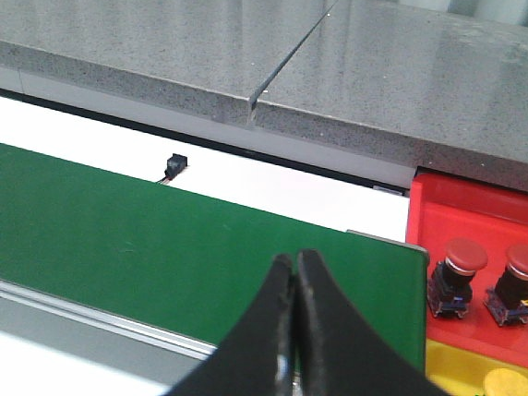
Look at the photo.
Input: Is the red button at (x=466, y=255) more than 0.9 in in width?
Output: Yes.
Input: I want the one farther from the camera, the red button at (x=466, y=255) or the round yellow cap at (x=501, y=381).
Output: The red button, I'd say.
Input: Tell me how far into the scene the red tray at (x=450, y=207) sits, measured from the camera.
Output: 58.9 cm from the camera.
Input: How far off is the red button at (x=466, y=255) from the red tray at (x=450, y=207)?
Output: About 18.9 cm.
